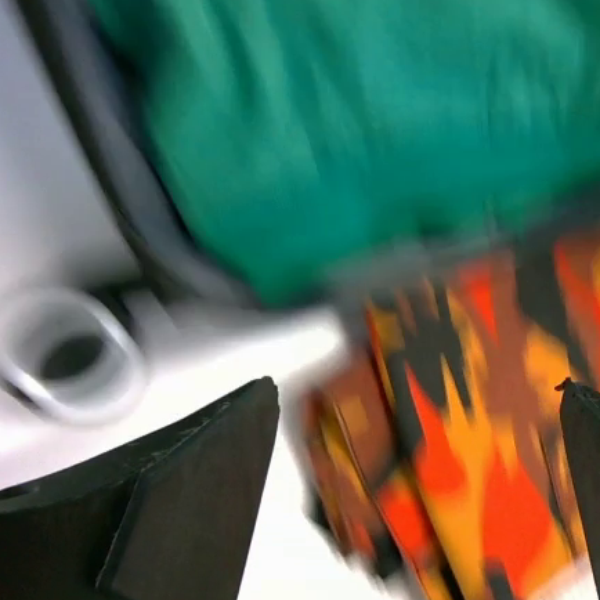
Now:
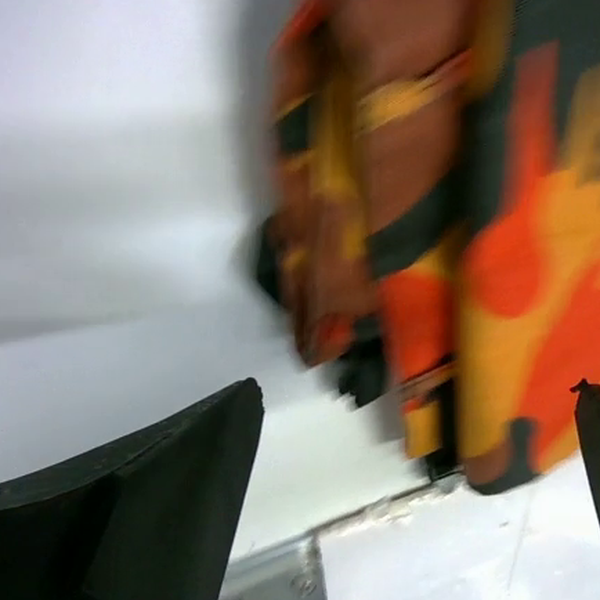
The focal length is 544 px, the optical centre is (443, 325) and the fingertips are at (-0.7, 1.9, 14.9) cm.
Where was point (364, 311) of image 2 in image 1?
[378, 527]
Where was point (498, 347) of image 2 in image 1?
[454, 517]
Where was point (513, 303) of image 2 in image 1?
[452, 488]
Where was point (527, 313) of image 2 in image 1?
[464, 494]
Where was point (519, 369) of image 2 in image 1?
[474, 529]
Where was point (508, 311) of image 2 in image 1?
[450, 493]
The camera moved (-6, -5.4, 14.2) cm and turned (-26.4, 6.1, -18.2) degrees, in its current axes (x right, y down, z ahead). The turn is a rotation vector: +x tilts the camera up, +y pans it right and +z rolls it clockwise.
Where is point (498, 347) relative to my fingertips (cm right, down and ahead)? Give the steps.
Match in image 1: (454, 517)
Lens distortion: small
With the camera's turn undone = (454, 517) rotated by (26.4, -6.1, 18.2) degrees = (378, 248)
Shift in x = 378 − 498 = -120 px
Pixels from centre = 378 − 443 = -65 px
Depth = (focal length × move right − pixels from centre × move ahead) / shift = (544 × (-6) − (-65) × 14.2) / (-120) = (-3264 − (-923)) / (-120) = -2341 / (-120) = 19.5 cm
Right of the camera = (x − centre x) × depth / focal length = (498 − 443) × 19.5 / 544 = 2.0 cm
Down from the camera = (y − centre y) × depth / focal length = (347 − 325) × 19.5 / 544 = 0.8 cm
From the fingertips = (right, down, depth) − fingertips = (2.0, 0.8, 19.5) − (-0.7, 1.9, 14.9) = (2.7, -1.1, 4.6) cm
Is that point where the fingertips would close? no
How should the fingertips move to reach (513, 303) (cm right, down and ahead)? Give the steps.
Match in image 1: (452, 488)
Lens distortion: small
With the camera's turn undone = (452, 488) rotated by (26.4, -6.1, 18.2) degrees = (384, 221)
Shift in x = 384 − 513 = -129 px
Pixels from centre = 384 − 443 = -59 px
Depth = (focal length × move right − pixels from centre × move ahead) / shift = (544 × (-6) − (-59) × 14.2) / (-129) = (-3264 − (-837.8)) / (-129) = -2426.2 / (-129) = 18.8 cm
Right of the camera = (x − centre x) × depth / focal length = (513 − 443) × 18.8 / 544 = 2.4 cm
Down from the camera = (y − centre y) × depth / focal length = (303 − 325) × 18.8 / 544 = -0.8 cm
From the fingertips = (right, down, depth) − fingertips = (2.4, -0.8, 18.8) − (-0.7, 1.9, 14.9) = (3.1, -2.7, 3.9) cm
Is that point where the fingertips would close? no
